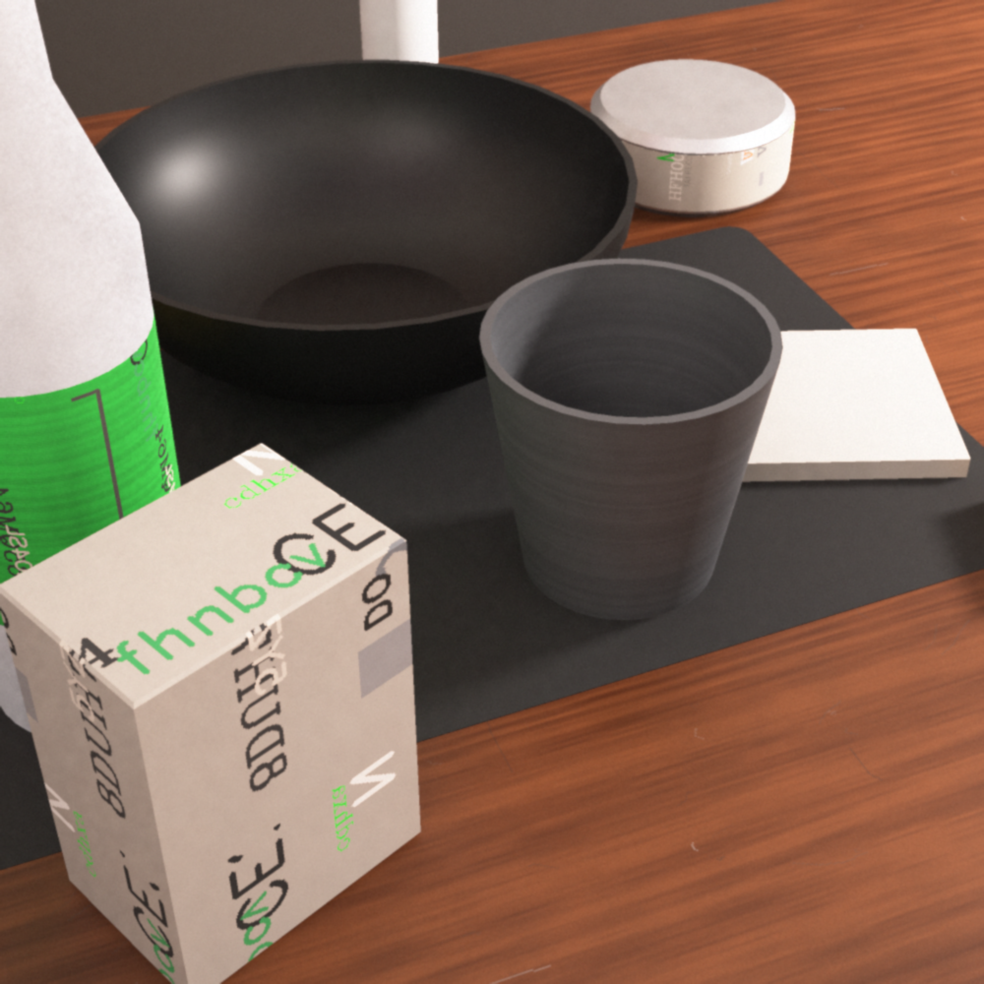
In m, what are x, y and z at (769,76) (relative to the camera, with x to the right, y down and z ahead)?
(0.133, -0.198, 0.787)

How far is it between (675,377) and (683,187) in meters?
0.185

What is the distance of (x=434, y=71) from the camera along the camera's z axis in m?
0.650

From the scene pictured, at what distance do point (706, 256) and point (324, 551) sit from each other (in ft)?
1.100

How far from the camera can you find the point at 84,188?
1.218ft

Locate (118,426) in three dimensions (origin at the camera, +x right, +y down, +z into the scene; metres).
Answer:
(-0.090, -0.016, 0.398)

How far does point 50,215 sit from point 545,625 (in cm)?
19.5

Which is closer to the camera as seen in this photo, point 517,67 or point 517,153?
point 517,153

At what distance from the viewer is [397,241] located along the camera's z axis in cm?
65.2

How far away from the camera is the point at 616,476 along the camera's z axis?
0.444 meters

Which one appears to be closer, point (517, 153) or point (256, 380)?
point (256, 380)

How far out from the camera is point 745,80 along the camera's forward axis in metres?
0.701

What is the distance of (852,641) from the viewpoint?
48.2cm

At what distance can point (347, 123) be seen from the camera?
0.660 metres

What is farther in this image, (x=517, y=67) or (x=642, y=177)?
(x=517, y=67)

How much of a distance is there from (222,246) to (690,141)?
0.190 m

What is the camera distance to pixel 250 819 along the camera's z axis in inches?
14.53

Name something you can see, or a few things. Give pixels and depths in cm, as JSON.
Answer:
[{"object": "tile", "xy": [856, 411], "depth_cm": 55.8}, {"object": "bowl", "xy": [359, 219], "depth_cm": 65.7}]
